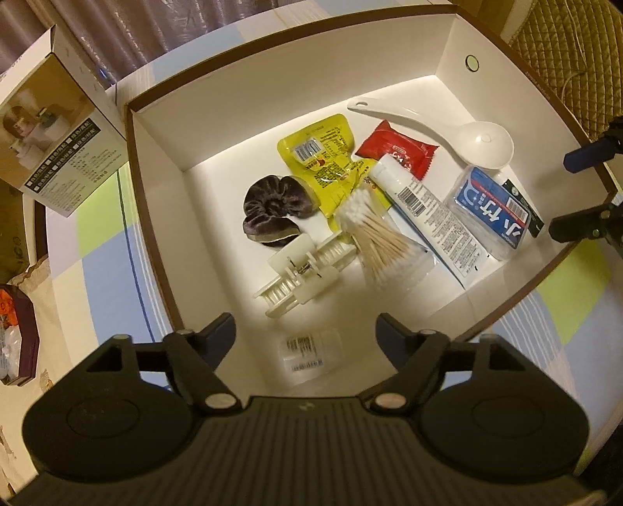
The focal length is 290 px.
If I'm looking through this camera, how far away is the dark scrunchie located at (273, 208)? Somewhere near 0.226 m.
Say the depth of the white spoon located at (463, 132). Looks like 0.254 m.
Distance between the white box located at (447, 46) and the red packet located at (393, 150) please Somewhere around 0.156 m.
